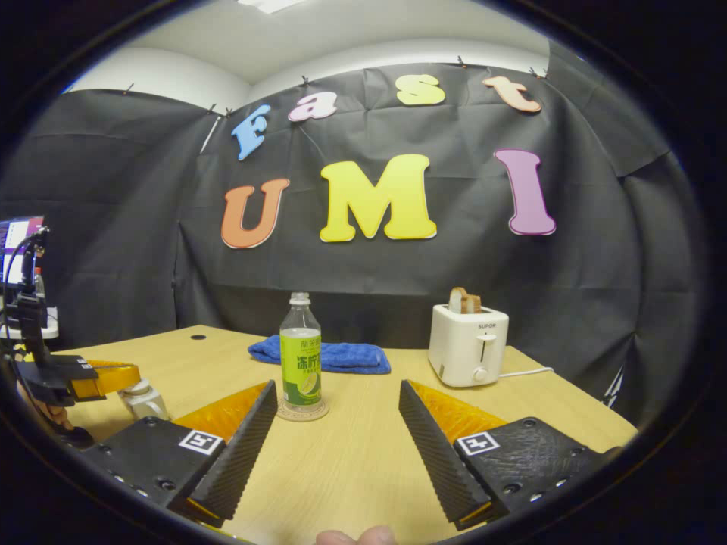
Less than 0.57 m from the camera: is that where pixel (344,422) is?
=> Yes.
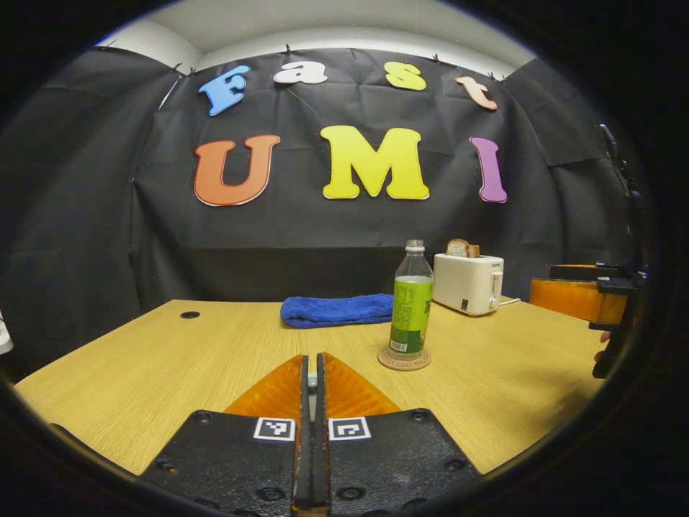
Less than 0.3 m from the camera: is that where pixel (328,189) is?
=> No.
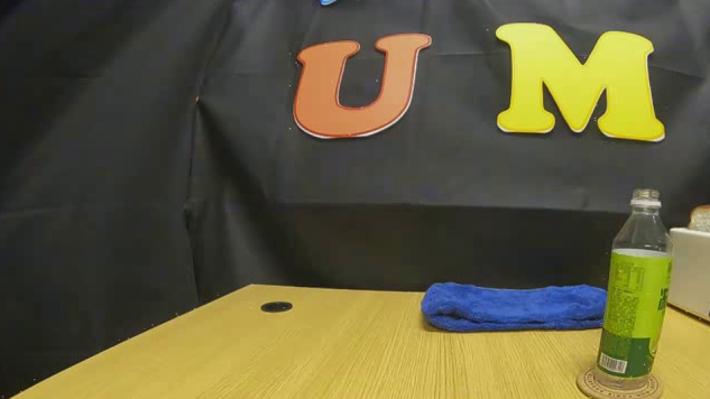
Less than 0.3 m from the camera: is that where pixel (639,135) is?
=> No.
